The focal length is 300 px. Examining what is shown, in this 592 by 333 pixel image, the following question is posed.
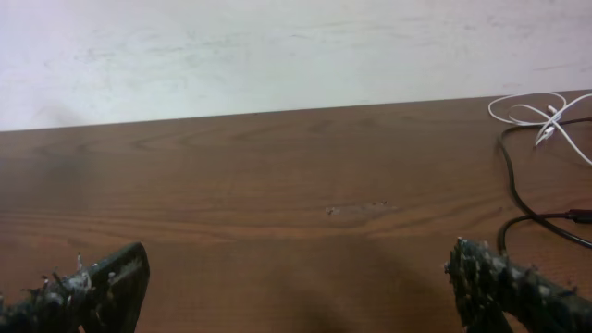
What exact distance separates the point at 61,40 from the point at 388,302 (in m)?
0.706

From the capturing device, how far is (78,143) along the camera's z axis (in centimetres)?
58.6

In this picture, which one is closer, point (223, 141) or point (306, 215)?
point (306, 215)

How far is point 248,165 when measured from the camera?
0.457m

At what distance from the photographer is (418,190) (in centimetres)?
36.7

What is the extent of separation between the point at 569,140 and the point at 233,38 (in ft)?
1.818

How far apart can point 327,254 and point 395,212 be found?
0.318 feet

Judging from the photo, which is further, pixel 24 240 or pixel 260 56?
pixel 260 56

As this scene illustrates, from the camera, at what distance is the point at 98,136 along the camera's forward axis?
23.69 inches

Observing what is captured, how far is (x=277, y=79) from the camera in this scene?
588mm

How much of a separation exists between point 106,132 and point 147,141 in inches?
4.95

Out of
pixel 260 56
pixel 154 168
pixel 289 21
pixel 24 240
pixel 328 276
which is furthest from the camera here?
pixel 260 56

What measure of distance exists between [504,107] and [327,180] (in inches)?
14.66

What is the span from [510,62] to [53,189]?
80.6 cm

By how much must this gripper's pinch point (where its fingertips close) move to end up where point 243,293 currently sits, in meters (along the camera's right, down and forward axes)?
(-0.045, 0.083, 0.178)

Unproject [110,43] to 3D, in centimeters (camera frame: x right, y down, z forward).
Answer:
(-34.8, -23.1, 56.6)

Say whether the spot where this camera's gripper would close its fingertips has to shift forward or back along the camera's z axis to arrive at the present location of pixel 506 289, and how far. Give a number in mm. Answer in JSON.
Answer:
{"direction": "back", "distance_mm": 23}

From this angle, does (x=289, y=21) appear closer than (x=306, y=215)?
No

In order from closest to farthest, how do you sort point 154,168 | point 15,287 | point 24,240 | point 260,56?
point 15,287 < point 24,240 < point 154,168 < point 260,56

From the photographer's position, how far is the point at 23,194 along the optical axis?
1.479 feet

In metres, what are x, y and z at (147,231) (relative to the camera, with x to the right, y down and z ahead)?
(-0.173, 0.079, 0.355)

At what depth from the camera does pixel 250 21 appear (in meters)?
0.533

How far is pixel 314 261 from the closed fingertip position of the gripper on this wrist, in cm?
21.1

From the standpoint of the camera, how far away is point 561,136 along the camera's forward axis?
43.5cm

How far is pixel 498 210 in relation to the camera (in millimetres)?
326

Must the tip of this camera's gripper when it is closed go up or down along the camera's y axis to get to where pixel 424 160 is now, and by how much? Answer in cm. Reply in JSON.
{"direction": "up", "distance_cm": 4.1}

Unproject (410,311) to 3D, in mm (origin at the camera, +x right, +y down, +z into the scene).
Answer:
(96, 120, 244)
